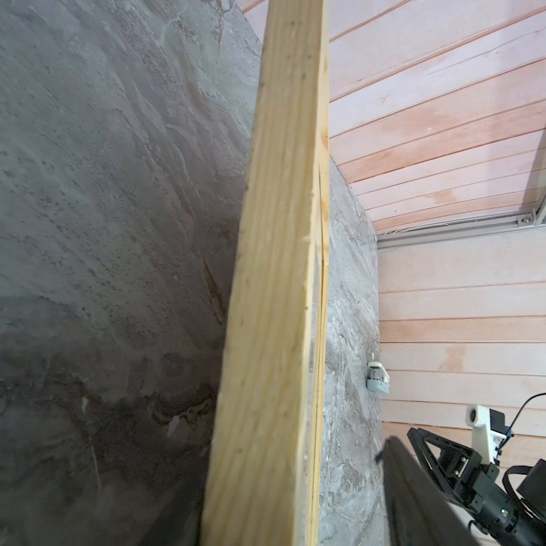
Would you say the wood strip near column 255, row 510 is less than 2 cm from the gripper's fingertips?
Nope
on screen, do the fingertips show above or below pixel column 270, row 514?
Above
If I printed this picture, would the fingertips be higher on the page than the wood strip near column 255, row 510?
Yep
